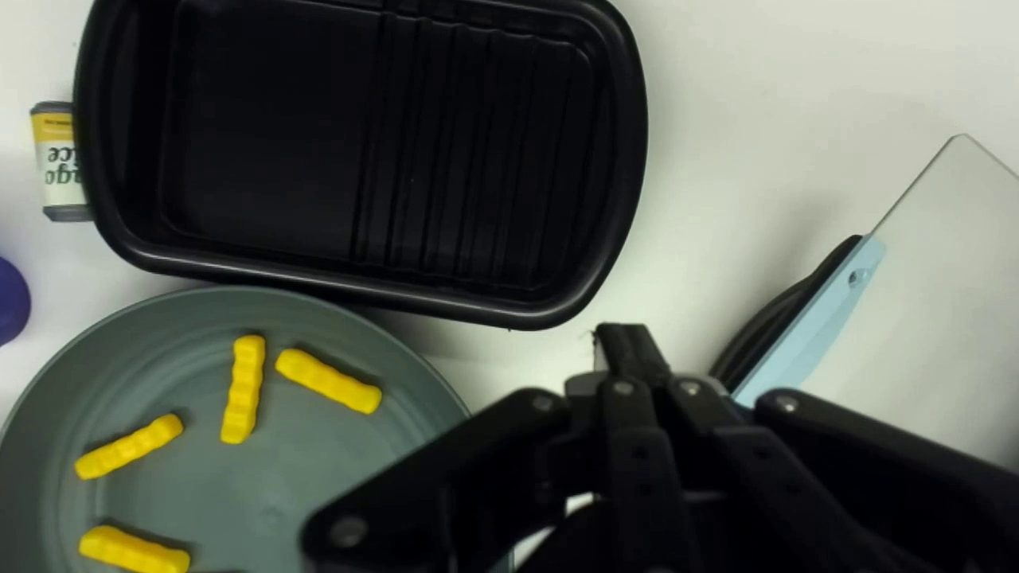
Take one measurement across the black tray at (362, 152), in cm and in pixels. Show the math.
Physical size: about 25.9 cm
Edges: (80, 164), (643, 164)
Size in the image = 643 - 80 = 563 px
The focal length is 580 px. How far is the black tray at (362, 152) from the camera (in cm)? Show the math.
Distance = focal length * physical size / size in the image = 580 * 25.9 / 563 = 26.7 cm
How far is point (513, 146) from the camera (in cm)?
29.1
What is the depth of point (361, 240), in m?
0.30
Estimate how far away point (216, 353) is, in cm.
29.7
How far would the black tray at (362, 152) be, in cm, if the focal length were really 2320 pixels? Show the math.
Distance = focal length * physical size / size in the image = 2320 * 25.9 / 563 = 106.7 cm
